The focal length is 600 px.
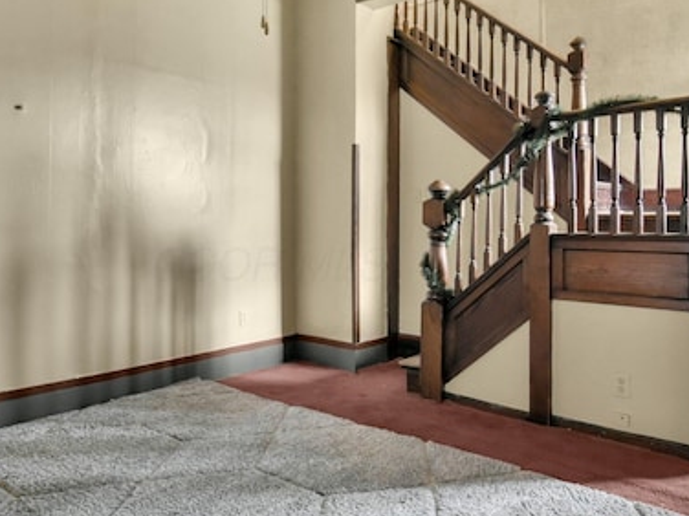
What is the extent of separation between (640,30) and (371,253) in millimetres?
4210

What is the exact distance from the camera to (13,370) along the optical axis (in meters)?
3.26

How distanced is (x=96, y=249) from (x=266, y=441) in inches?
65.0

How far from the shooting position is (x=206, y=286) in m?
4.43

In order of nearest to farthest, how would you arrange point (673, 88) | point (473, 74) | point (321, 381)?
point (321, 381) → point (473, 74) → point (673, 88)

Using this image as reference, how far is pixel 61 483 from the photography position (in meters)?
2.51

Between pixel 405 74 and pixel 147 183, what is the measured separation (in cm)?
261

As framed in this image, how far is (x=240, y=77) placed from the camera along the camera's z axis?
4.70 m

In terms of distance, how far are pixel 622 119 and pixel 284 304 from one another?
160 inches

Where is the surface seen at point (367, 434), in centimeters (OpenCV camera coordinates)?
(12, 98, 333)

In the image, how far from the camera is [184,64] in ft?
13.9

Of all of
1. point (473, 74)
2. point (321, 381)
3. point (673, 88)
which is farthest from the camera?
point (673, 88)

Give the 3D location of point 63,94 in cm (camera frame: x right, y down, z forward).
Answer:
(-172, -100, 346)

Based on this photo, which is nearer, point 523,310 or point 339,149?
point 523,310

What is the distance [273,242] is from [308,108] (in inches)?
47.3

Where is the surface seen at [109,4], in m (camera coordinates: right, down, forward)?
(-1.53, -1.64, 3.72)

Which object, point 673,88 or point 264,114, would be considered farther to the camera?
point 673,88

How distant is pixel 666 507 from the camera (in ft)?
8.59

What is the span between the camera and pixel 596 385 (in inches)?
137

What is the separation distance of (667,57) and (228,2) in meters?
4.82

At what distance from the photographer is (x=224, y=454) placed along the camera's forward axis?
2950 mm

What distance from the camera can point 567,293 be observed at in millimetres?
3600
